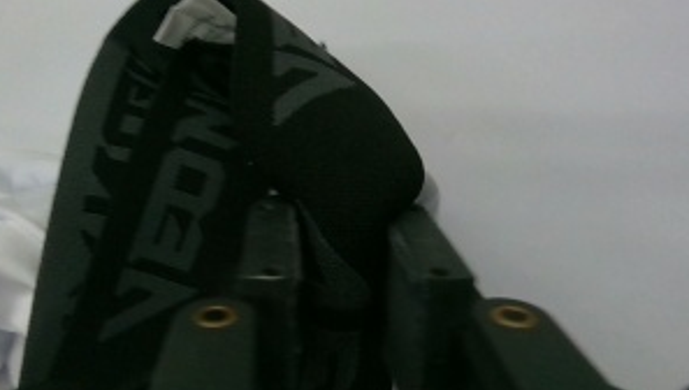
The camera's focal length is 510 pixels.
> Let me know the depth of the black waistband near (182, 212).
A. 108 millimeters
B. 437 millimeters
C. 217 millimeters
A
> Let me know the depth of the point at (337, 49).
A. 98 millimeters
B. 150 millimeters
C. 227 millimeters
C
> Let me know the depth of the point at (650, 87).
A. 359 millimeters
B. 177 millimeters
B
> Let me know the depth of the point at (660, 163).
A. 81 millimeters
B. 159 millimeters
B
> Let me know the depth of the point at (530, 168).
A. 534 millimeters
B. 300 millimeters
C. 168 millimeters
C
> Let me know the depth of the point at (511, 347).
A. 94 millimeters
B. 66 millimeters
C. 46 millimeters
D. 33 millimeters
B
